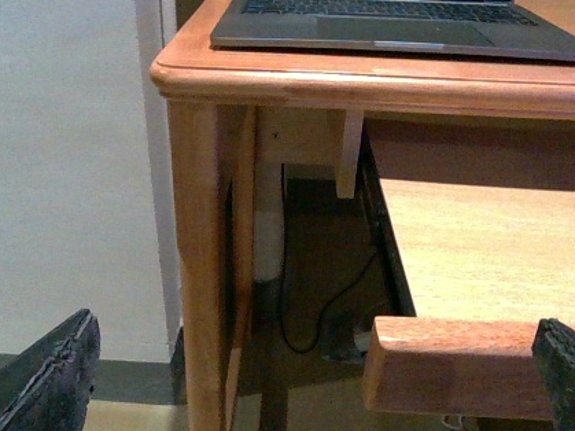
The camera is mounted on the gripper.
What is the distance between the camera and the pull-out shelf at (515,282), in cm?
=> 31.2 centimeters
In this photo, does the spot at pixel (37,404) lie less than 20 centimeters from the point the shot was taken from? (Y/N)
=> Y
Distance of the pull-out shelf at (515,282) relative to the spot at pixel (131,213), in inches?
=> 22.6 inches
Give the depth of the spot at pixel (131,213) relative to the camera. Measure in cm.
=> 76.6 centimeters
